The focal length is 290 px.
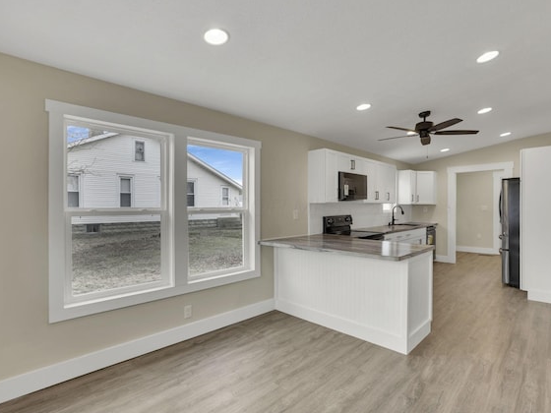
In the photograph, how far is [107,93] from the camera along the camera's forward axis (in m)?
2.40

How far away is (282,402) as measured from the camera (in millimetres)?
1946

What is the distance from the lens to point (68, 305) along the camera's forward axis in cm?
226

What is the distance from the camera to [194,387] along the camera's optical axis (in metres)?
2.11

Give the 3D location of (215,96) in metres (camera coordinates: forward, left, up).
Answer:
(2.79, 0.57, 1.05)

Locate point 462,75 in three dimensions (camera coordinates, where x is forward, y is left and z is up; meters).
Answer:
(2.72, -1.76, 1.24)

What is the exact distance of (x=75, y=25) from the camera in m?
1.71

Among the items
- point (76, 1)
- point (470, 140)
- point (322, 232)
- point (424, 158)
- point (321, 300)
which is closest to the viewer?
point (76, 1)

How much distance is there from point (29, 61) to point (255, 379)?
2809 millimetres

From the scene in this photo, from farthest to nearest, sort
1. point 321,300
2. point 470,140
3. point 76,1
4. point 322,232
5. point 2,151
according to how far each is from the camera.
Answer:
point 470,140 → point 322,232 → point 321,300 → point 2,151 → point 76,1

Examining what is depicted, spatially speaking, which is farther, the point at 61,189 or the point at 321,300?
the point at 321,300

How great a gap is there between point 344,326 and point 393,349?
505mm

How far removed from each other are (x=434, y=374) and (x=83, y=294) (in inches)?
112

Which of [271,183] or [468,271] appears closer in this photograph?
[271,183]

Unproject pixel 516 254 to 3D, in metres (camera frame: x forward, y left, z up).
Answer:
(4.48, -3.74, -0.74)

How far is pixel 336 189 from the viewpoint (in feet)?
13.7

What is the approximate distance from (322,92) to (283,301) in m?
2.44

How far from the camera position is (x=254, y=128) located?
347cm

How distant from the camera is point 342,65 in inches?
93.6

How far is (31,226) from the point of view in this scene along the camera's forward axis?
6.78 feet

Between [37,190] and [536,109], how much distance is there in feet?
18.8

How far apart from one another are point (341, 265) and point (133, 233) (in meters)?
2.05

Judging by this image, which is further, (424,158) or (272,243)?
(424,158)
